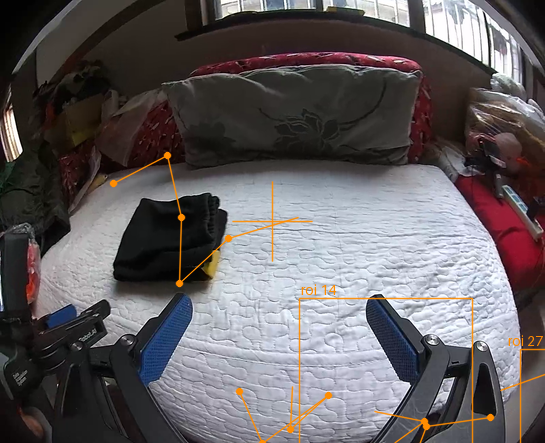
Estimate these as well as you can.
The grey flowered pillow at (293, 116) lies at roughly 0.430 meters from the camera.
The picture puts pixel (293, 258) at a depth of 0.293 meters.
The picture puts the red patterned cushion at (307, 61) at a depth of 0.395 meters.
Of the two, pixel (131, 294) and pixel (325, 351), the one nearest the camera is pixel (325, 351).
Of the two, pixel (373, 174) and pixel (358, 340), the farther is pixel (373, 174).
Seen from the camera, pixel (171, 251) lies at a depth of 0.250 meters.
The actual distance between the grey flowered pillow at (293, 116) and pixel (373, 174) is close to 0.232 meters.
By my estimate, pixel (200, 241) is 0.256 meters from the camera.
